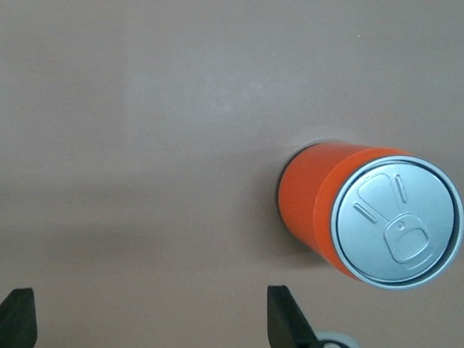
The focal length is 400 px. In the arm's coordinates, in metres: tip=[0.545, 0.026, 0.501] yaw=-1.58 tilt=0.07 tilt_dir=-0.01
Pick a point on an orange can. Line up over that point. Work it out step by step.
Orange can: at (364, 213)
Spot straight below the gripper: (168, 171)
Offset right in the picture ≈ 0.237 m
Offset up in the picture ≈ -0.034 m
Picture right, in the arm's axes = (cos(yaw), sin(yaw)) = (cos(-1.58), sin(-1.58)) = (-0.009, -1.000)
Picture up, in the arm's axes = (-sin(yaw), cos(yaw)) = (1.000, -0.009)
Move = offset right * picture right + offset up * picture up = 0.237 * (-0.009, -1.000) + (-0.034) * (1.000, -0.009) = (-0.036, -0.237) m
Goal = tip + move = (0.545, 0.026) + (-0.036, -0.237) = (0.509, -0.211) m
Distance to move = sqrt((-0.036)^2 + (-0.237)^2) = 0.240 m
Lined up to begin with (within 0.02 m)? 0.240 >= 0.02, so no
